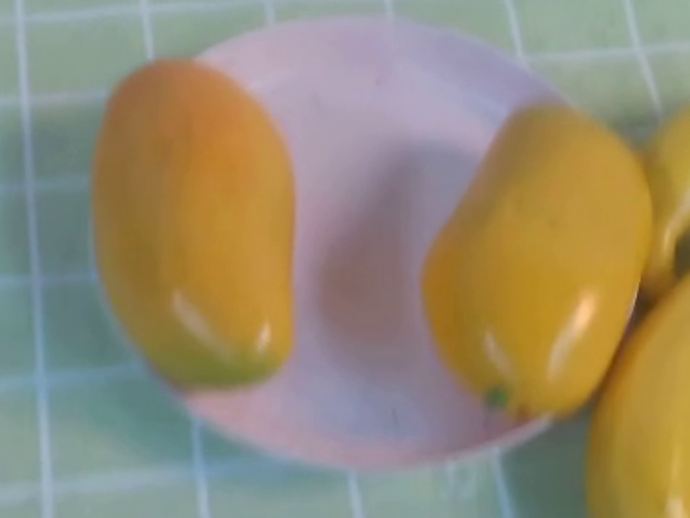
- Does the mango at pixel <193, 213> surpass 10 cm in width?
(A) Yes
(B) No
- B
- Actual length of the mango at pixel <193, 213>, please.
(A) 5 cm
(B) 20 cm
(C) 11 cm
- C
- Give me the depth of the mango at pixel <193, 213>.
(A) 15 cm
(B) 33 cm
(C) 7 cm
- B
